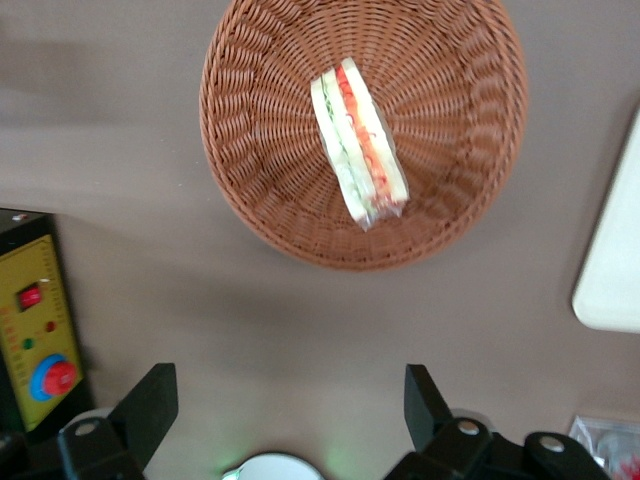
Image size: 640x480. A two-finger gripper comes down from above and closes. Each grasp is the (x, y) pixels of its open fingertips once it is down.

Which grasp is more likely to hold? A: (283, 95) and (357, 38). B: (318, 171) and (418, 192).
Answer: B

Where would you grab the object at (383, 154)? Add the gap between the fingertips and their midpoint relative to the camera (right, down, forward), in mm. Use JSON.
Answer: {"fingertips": [[324, 195], [411, 139]], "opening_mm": 84, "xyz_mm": [36, -64, 322]}

